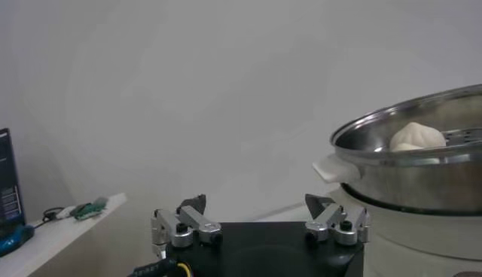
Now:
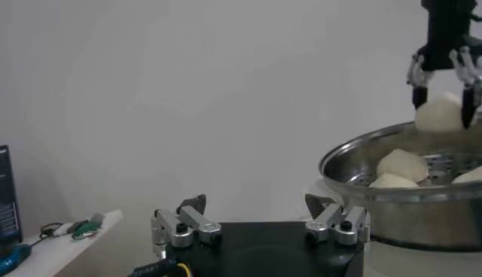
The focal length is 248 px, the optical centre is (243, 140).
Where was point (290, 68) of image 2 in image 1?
[296, 46]
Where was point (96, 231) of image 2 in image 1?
[99, 212]
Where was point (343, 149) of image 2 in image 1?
[355, 124]
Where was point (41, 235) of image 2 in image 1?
[44, 218]
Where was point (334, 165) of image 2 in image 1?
[345, 141]
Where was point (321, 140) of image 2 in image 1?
[329, 121]
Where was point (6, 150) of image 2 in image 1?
[7, 134]
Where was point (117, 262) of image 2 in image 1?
[122, 248]
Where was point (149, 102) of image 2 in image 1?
[152, 84]
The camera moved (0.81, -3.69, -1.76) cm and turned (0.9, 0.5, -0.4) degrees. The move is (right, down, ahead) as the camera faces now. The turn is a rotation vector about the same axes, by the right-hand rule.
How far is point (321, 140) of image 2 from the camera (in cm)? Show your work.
Match in image 1: (329, 121)
Lens distortion: small
Without the rotation = (329, 121) rotated by (-0.9, -0.5, 0.4) degrees = (327, 126)
Parallax in y = 126 - 140 = -14 px
Pixels from centre = 126 - 140 = -14 px
Depth = (focal length * move down - pixels from centre * move ahead) / parallax = (248 * (-3.69) - (-14) * (-1.76)) / (-14) = (-915.12 - 24.64) / (-14) = -939.76 / (-14) = 67.1 cm
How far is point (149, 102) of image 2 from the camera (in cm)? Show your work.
Match in image 1: (152, 84)
Lens distortion: small
Without the rotation = (152, 84) rotated by (-0.9, -0.5, 0.4) degrees = (150, 87)
Parallax in y = 87 - 102 = -15 px
Pixels from centre = 87 - 140 = -53 px
Depth = (focal length * move down - pixels from centre * move ahead) / parallax = (248 * (-3.69) - (-53) * (-1.76)) / (-15) = (-915.12 - 93.28) / (-15) = -1008.4 / (-15) = 67.2 cm
